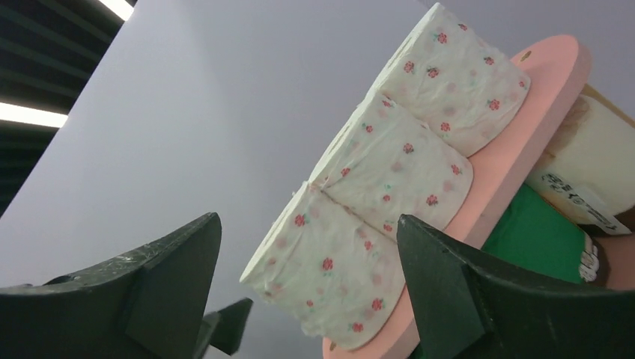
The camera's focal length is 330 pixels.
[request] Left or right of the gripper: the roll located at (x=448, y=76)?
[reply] right
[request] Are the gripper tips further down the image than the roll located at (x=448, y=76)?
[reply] yes
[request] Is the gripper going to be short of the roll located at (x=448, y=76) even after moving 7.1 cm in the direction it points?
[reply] yes
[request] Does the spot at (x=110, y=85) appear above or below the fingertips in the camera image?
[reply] above
